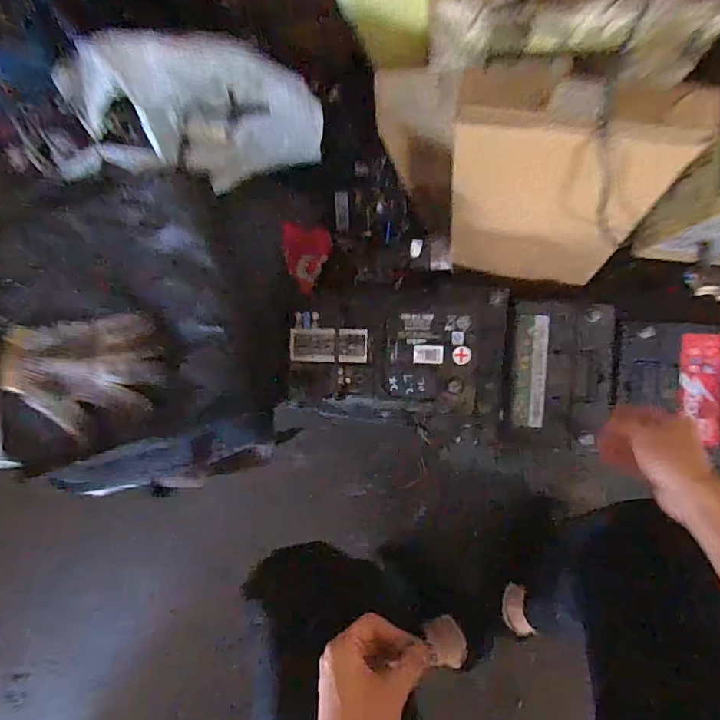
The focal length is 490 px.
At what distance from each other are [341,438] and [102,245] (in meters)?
0.637

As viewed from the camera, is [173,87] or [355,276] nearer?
[173,87]

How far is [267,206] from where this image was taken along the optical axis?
0.708 metres

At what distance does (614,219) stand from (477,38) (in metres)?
0.245

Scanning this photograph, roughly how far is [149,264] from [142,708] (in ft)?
4.442

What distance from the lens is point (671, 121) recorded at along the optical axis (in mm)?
445

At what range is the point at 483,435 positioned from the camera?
39.37 inches

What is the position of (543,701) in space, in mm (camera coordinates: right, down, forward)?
(331, 615, 876)

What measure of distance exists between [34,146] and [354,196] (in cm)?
44.0

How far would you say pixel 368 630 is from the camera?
46.3 cm

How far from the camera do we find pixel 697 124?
43.1 cm

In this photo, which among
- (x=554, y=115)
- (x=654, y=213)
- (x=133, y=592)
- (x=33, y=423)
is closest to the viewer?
(x=554, y=115)

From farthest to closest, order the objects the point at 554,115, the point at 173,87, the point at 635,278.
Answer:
the point at 635,278
the point at 173,87
the point at 554,115

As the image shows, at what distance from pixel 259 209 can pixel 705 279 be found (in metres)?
0.684

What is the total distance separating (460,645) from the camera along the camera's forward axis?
97.7 centimetres

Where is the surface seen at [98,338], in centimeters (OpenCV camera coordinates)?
(-32.3, -2.6, 60.3)

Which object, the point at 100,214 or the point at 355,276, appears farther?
the point at 355,276

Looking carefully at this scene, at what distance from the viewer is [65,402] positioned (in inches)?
23.56

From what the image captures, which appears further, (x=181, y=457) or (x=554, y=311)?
(x=554, y=311)

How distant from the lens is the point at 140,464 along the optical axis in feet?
1.883

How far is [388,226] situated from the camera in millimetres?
835

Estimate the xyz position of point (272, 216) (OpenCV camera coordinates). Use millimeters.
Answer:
(-130, -212, 720)
